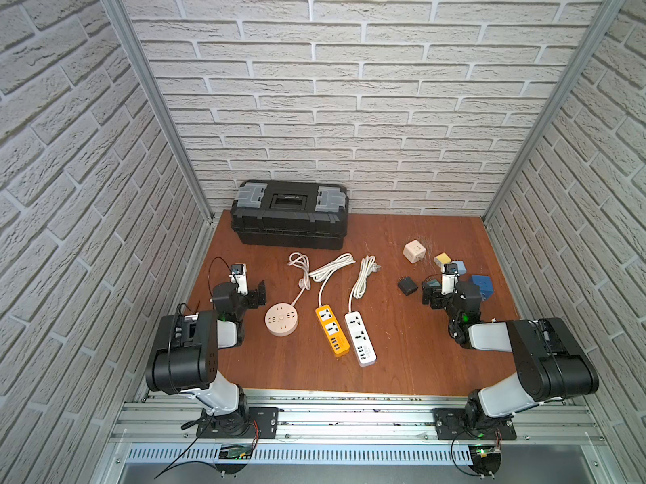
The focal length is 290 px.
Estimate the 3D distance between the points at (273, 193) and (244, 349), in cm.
53.3
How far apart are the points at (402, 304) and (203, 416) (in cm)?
65.6
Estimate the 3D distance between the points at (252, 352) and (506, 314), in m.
0.826
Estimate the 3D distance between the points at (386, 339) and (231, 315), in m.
0.471
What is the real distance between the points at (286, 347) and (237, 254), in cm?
42.1
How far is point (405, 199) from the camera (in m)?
1.208
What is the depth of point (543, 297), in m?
0.942
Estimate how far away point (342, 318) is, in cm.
92.3
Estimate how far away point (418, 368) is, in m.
0.857
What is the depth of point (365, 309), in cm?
96.8
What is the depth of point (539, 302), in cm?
96.3
